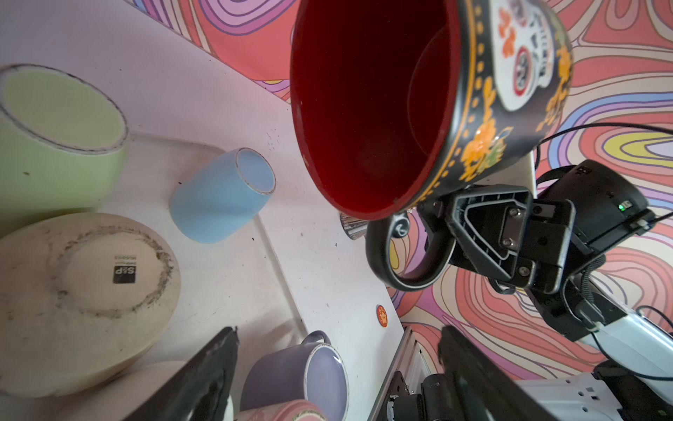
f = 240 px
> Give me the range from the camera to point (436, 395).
15.3 in, roughly.
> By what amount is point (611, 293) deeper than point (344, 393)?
My estimate is 11.0 in.
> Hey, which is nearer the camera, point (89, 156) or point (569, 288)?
Point (89, 156), by the look of it.
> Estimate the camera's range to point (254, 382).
Estimated at 9.9 in.
